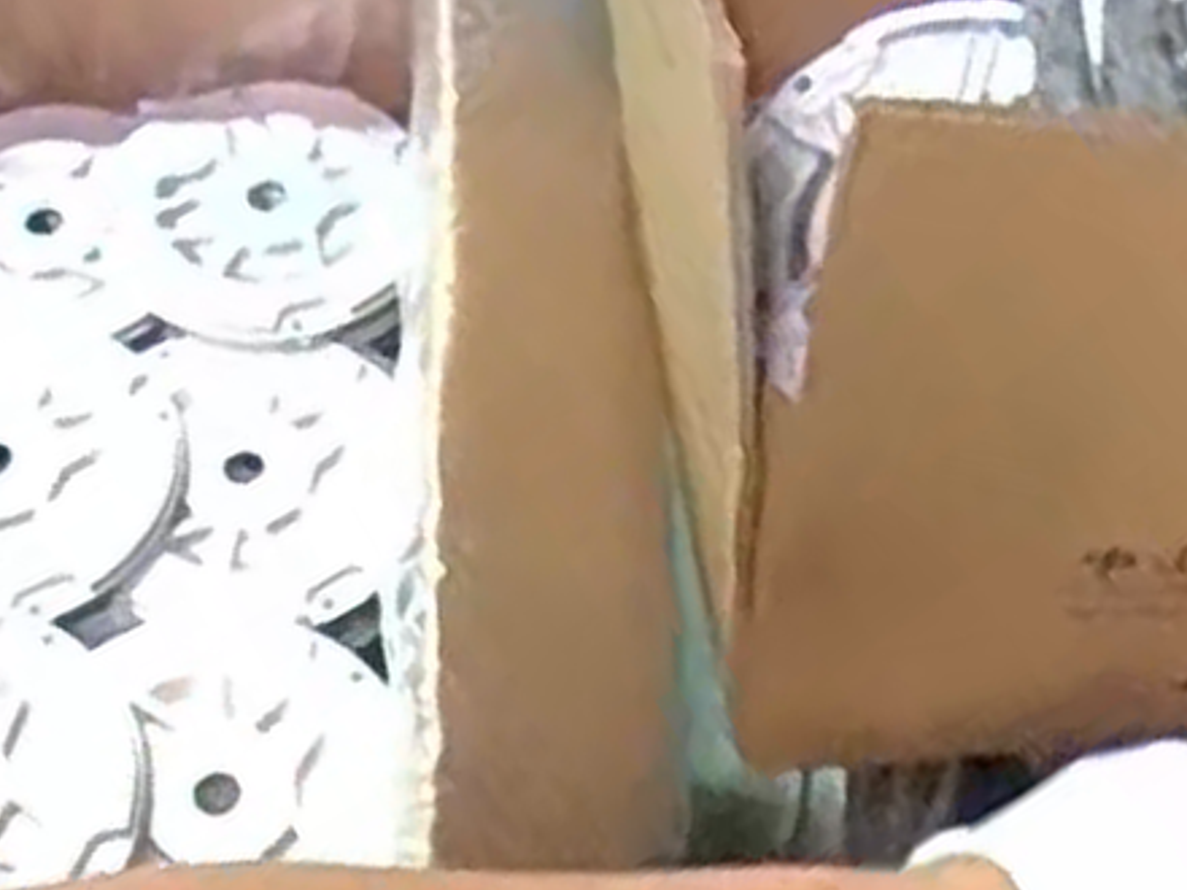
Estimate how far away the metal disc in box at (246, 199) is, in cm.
87.1
